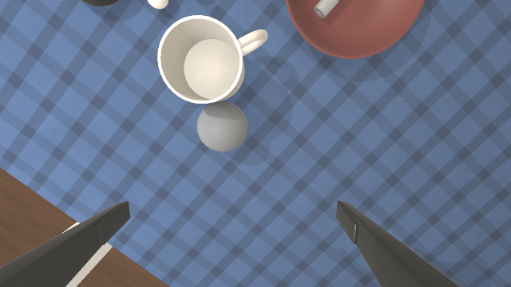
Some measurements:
The gripper is lined up with the mug once it moves 5.9 cm left and 9.5 cm up.
The gripper is lined up with the ball once it moves 2.9 cm left and 1.1 cm up.
The gripper is lined up with pixel (223, 217) once it moves 4.1 cm left and 14.4 cm down.
The gripper is lined up with pixel (155, 68) once it moves 12.9 cm left and 8.3 cm up.
Compared with the jaws, pixel (1, 141) is off to the left.
The picture puts the ball at a depth of 27.9 cm.
Only counting the approach direction, pixel (223, 217) is forward of the fingertip plane by 24.3 cm.
